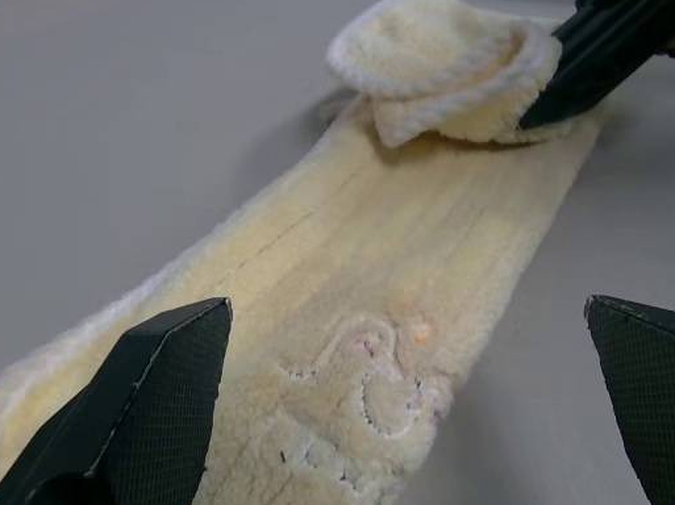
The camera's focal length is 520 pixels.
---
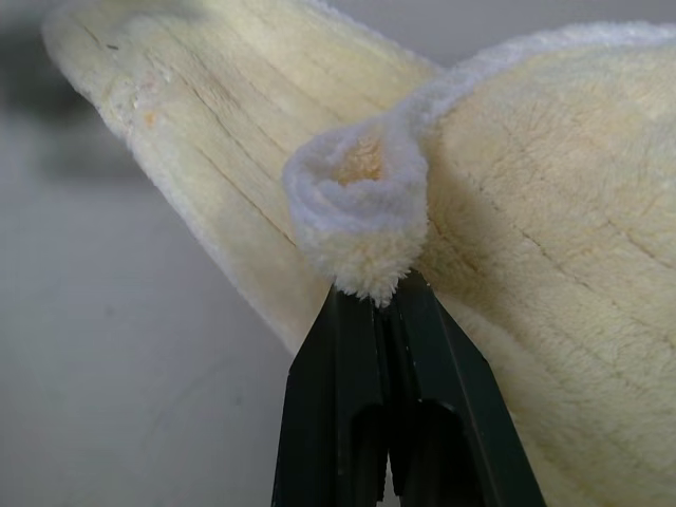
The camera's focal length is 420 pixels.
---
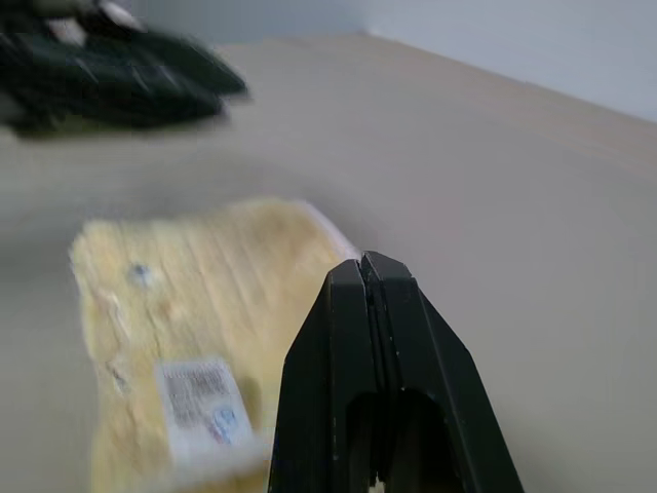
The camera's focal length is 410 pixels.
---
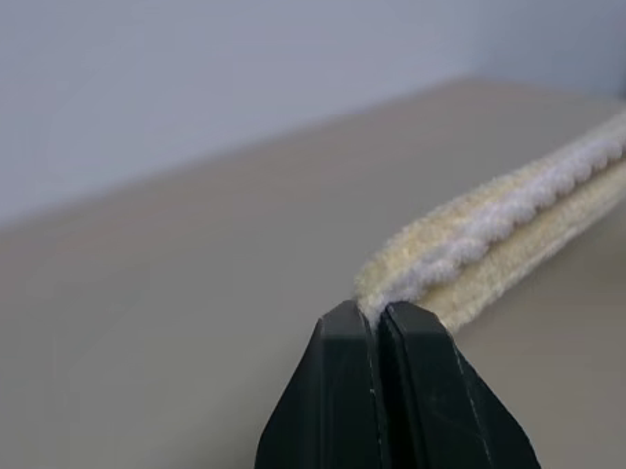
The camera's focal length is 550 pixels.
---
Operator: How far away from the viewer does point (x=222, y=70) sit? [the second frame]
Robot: 14.8cm, roughly.
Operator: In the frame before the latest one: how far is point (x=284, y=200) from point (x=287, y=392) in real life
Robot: Estimated: 25.2cm.
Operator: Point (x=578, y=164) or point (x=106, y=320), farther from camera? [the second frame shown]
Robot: Point (x=106, y=320) is further away.
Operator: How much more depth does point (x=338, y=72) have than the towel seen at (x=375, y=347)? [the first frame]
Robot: That's about 8.6cm.
